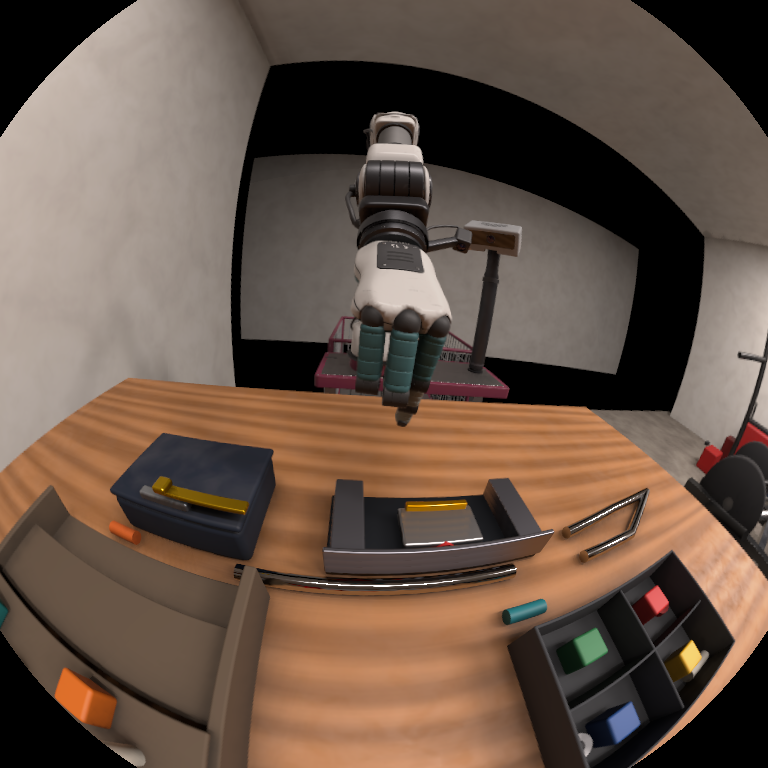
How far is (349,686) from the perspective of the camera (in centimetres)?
10.9

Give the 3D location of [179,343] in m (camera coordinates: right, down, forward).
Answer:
(-1.218, -0.241, 1.312)

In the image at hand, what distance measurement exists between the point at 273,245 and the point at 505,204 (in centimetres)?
400.5

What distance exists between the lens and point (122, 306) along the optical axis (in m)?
0.790

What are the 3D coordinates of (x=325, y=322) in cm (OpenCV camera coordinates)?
(-96.0, -101.0, 437.1)

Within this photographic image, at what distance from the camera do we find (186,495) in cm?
17.3

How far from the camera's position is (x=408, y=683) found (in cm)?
11.4

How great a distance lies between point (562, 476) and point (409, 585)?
318 mm

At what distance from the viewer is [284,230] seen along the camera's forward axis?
374.0 cm

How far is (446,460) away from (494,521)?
0.138 m

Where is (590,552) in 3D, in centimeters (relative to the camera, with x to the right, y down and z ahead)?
(23.1, 18.8, 20.5)

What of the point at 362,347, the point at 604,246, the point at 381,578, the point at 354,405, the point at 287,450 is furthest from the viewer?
the point at 604,246

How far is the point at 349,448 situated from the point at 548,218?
222.02 inches

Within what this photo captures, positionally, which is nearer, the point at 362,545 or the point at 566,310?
the point at 362,545

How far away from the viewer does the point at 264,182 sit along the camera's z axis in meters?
3.371

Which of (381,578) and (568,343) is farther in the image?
(568,343)

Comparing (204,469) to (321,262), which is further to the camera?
(321,262)

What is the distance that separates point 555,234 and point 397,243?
18.575 ft

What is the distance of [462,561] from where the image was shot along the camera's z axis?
205 millimetres

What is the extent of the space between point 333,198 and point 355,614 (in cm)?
471.1

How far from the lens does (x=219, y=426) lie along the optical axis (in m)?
0.406

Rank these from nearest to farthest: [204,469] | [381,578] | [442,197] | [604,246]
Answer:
[381,578] < [204,469] < [442,197] < [604,246]

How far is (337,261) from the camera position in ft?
13.175
